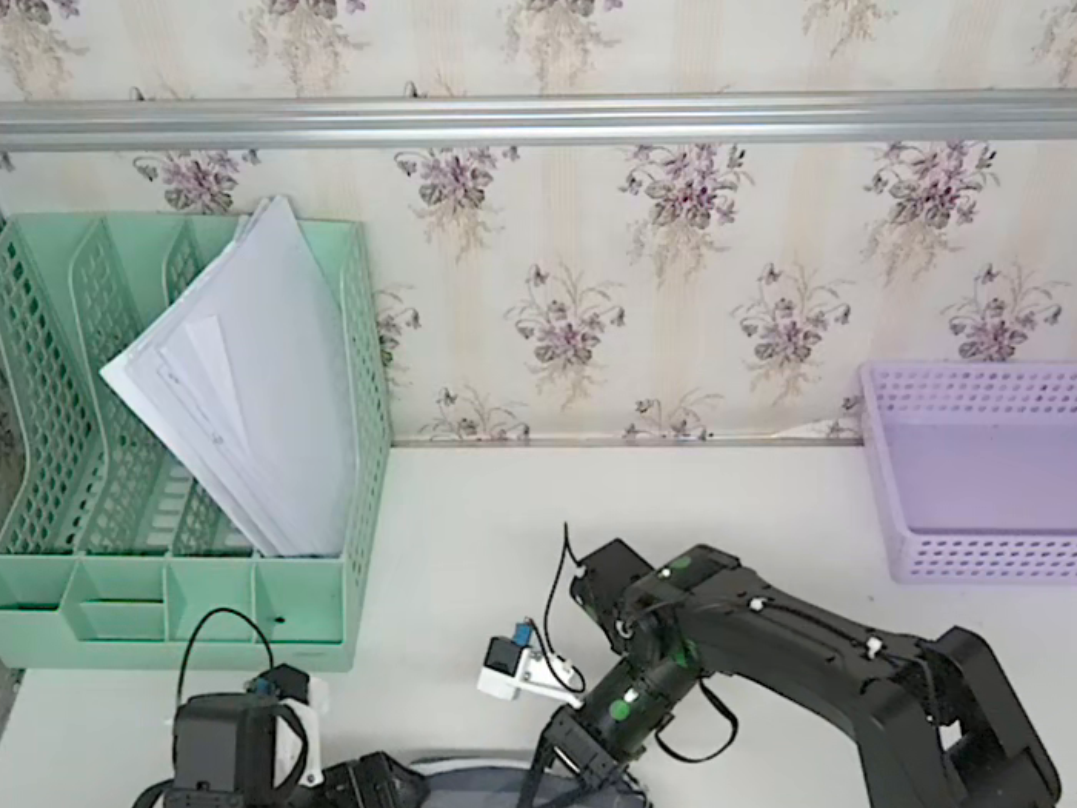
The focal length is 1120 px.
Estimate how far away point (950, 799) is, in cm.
61.4
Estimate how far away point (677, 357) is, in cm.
119.0
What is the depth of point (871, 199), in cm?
106.5
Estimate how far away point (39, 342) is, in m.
1.097
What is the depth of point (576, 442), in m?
1.261
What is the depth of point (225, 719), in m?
0.685
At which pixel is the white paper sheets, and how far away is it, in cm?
(239, 370), 97.0 cm
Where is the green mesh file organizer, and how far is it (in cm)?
(130, 550), 112.6 cm
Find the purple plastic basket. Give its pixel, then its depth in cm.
(985, 471), 123.5 cm
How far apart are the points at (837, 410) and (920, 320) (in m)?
0.134
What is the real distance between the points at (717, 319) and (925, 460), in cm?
28.2
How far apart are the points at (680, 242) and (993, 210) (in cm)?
29.7
